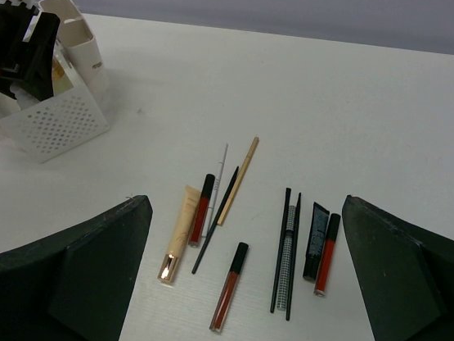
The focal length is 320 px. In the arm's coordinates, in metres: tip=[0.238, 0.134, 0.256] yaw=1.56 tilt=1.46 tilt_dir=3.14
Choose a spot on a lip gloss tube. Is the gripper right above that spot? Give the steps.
Lip gloss tube: at (228, 288)
Spot straight below the gripper: (253, 306)
Gap right in the image ~ -0.028 m
Gap up in the image ~ 0.018 m
Image right, in the arm's axes = (cos(yaw), sin(yaw)) = (cos(1.56), sin(1.56)) = (0.011, 1.000)
Image up, in the arm's axes = (-sin(yaw), cos(yaw)) = (-1.000, 0.011)
Move = gap right * image right + gap up * image up = -0.028 * (0.011, 1.000) + 0.018 * (-1.000, 0.011) = (-0.018, -0.028) m
New position = tip + move = (0.238, 0.134) + (-0.018, -0.028) = (0.220, 0.106) m
Length of the move = sqrt((-0.018)**2 + (-0.028)**2) = 0.033 m
Lined up (within 0.02 m)? 0.033 >= 0.02, so no
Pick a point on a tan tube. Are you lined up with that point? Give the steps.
Tan tube: at (180, 233)
Spot straight below the gripper: (253, 306)
Gap right in the image ~ -0.090 m
Gap up in the image ~ 0.083 m
Image right, in the arm's axes = (cos(yaw), sin(yaw)) = (cos(1.56), sin(1.56)) = (0.011, 1.000)
Image up, in the arm's axes = (-sin(yaw), cos(yaw)) = (-1.000, 0.011)
Move = gap right * image right + gap up * image up = -0.090 * (0.011, 1.000) + 0.083 * (-1.000, 0.011) = (-0.084, -0.089) m
New position = tip + move = (0.238, 0.134) + (-0.084, -0.089) = (0.154, 0.045) m
Length of the move = sqrt((-0.084)**2 + (-0.089)**2) = 0.122 m
Lined up (within 0.02 m)? 0.122 >= 0.02, so no
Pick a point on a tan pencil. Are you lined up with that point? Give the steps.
Tan pencil: at (238, 180)
Spot straight below the gripper: (253, 306)
Gap right in the image ~ -0.020 m
Gap up in the image ~ 0.164 m
Image right, in the arm's axes = (cos(yaw), sin(yaw)) = (cos(1.56), sin(1.56)) = (0.011, 1.000)
Image up, in the arm's axes = (-sin(yaw), cos(yaw)) = (-1.000, 0.011)
Move = gap right * image right + gap up * image up = -0.020 * (0.011, 1.000) + 0.164 * (-1.000, 0.011) = (-0.164, -0.018) m
New position = tip + move = (0.238, 0.134) + (-0.164, -0.018) = (0.074, 0.116) m
Length of the move = sqrt((-0.164)**2 + (-0.018)**2) = 0.165 m
Lined up (within 0.02 m)? 0.165 >= 0.02, so no
